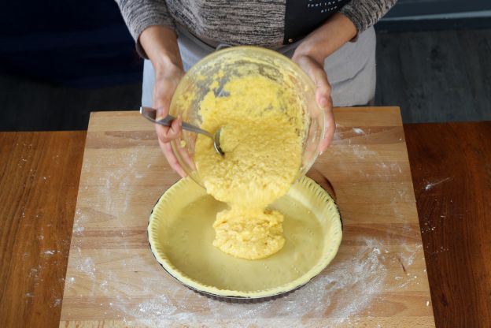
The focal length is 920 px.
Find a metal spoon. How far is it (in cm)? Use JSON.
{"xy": [186, 126], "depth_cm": 117.7}
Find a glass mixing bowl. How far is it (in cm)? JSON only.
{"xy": [219, 78], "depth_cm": 123.0}
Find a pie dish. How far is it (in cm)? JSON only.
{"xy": [228, 271], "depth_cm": 124.3}
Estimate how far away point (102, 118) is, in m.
1.43
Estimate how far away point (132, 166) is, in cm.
137.7
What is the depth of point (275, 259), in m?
1.25
